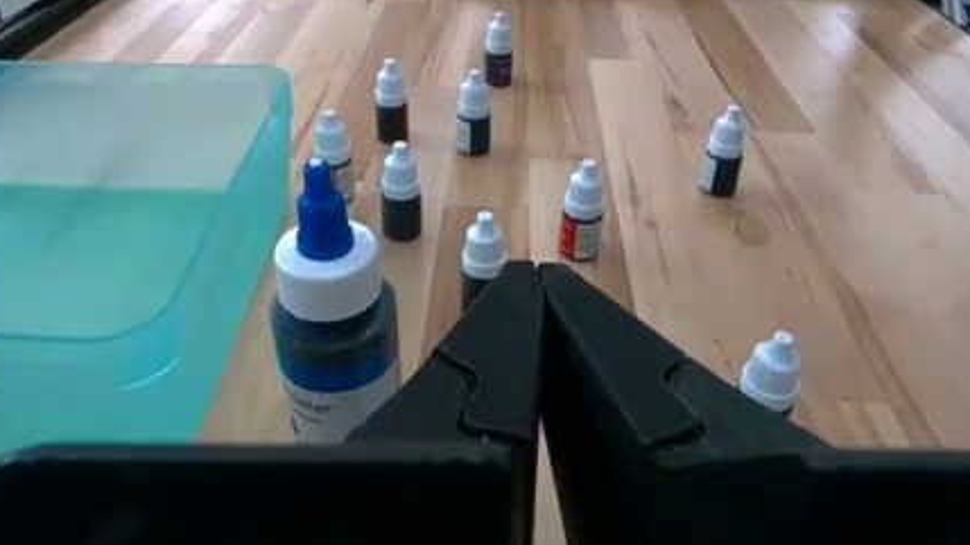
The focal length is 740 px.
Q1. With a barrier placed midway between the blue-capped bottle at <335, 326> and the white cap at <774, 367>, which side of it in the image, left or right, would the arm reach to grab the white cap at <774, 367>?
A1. right

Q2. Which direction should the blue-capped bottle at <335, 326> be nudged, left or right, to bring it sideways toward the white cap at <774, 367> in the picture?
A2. right

